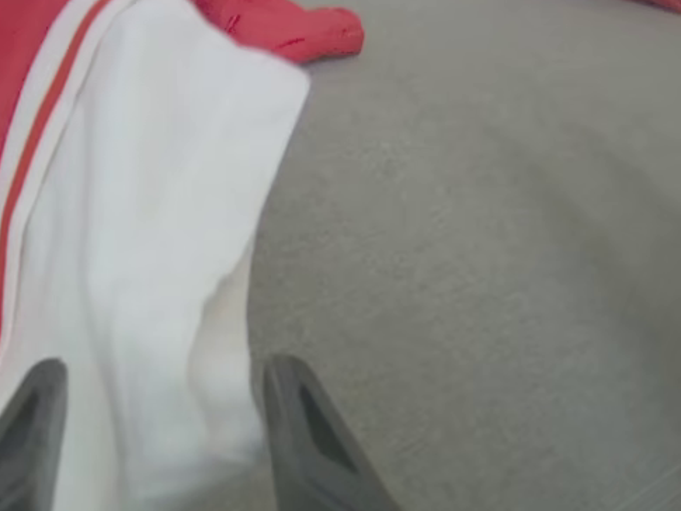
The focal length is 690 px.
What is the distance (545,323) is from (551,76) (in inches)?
7.89

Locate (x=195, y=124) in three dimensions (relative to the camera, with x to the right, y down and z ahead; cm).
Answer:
(-3.2, -3.0, 15.5)

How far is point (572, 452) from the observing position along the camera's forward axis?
0.220 meters

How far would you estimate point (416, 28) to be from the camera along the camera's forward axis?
0.419 metres

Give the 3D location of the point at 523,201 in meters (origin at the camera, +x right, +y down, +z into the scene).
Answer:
(0.072, -0.021, 0.313)

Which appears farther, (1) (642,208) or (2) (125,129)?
(1) (642,208)

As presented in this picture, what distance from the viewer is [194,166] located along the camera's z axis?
5.82 inches

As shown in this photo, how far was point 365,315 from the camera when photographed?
235mm

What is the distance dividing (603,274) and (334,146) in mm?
114

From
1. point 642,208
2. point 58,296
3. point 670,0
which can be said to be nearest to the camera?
point 58,296

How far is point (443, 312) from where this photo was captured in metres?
0.247

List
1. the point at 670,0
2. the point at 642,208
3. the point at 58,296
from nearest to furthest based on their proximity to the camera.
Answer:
1. the point at 58,296
2. the point at 642,208
3. the point at 670,0

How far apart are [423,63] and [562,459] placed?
23.1 cm

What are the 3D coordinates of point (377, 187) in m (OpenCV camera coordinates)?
(0.013, -0.026, 0.287)

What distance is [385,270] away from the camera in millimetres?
253

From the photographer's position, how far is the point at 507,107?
37.4 centimetres

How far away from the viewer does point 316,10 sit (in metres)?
0.373

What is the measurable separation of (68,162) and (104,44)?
0.030 m

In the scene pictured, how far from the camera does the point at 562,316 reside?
0.872 feet

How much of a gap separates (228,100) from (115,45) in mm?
30

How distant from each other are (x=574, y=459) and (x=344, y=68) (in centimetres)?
21.5
